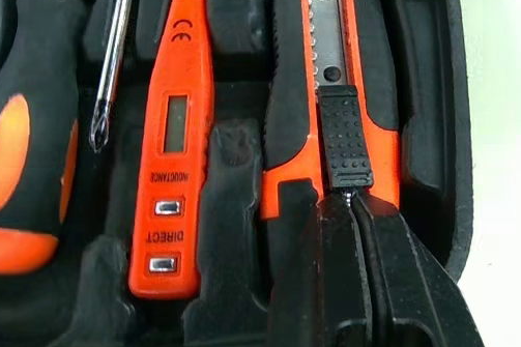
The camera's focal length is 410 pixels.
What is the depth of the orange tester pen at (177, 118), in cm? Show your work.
Physical span ≈ 1.8 cm
Edge pixels: (145, 116), (213, 121)
Apparent span = √((213 - 145)² + (121 - 116)²) = 68 px
Depth = focal length × physical span / apparent span = 410 × 1.8 / 68 = 10.9 cm
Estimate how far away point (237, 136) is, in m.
0.11
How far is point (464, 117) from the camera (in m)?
0.10
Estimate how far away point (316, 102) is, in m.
0.11
